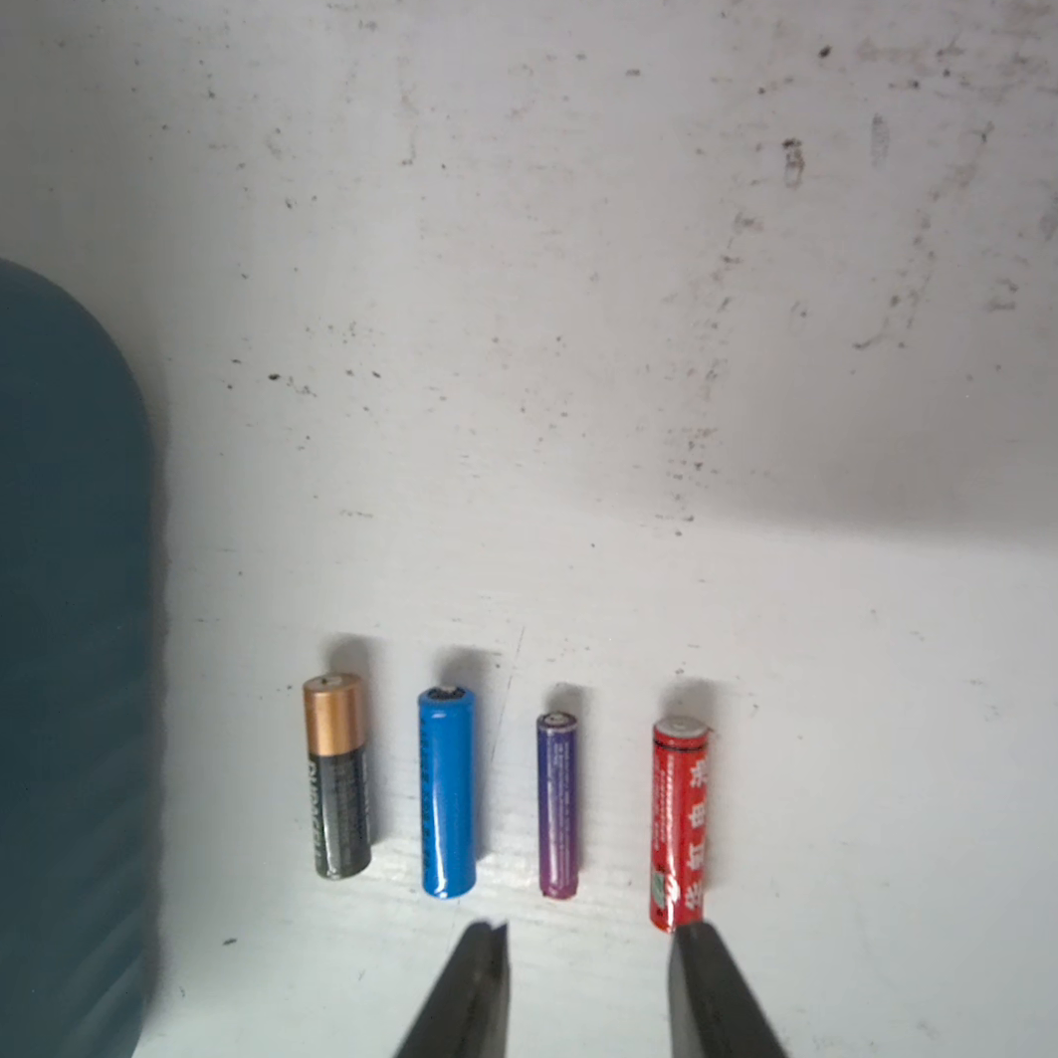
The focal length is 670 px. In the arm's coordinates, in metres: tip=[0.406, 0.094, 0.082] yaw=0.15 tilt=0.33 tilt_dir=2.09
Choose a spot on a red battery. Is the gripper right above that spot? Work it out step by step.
Red battery: at (681, 738)
Where the gripper would land: (611, 747)
Error right in the picture ~ 0.016 m
Error up in the picture ~ 0.008 m
Picture right, in the arm's axes = (cos(yaw), sin(yaw)) = (cos(0.15), sin(0.15)) = (0.989, 0.149)
Picture up, in the arm's axes = (-sin(yaw), cos(yaw)) = (-0.149, 0.989)
Move = error right * picture right + error up * picture up = 0.016 * (0.989, 0.149) + 0.008 * (-0.149, 0.989) = (0.015, 0.010) m
Target = tip + move = (0.406, 0.094) + (0.015, 0.010) = (0.421, 0.104) m
Distance to move = sqrt(0.015**2 + 0.010**2) = 0.018 m
Lined up (within 0.02 m)? 0.018 < 0.02, so yes
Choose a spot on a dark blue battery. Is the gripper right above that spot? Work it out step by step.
Dark blue battery: at (448, 778)
Where the gripper would land: (611, 747)
Error right in the picture ~ -0.039 m
Error up in the picture ~ -0.005 m
Picture right, in the arm's axes = (cos(yaw), sin(yaw)) = (cos(0.15), sin(0.15)) = (0.989, 0.149)
Picture up, in the arm's axes = (-sin(yaw), cos(yaw)) = (-0.149, 0.989)
Move = error right * picture right + error up * picture up = -0.039 * (0.989, 0.149) + (-0.005) * (-0.149, 0.989) = (-0.038, -0.011) m
Target = tip + move = (0.406, 0.094) + (-0.038, -0.011) = (0.368, 0.083) m
Distance to move = sqrt((-0.038)**2 + (-0.011)**2) = 0.040 m
Lined up (within 0.02 m)? 0.040 >= 0.02, so no
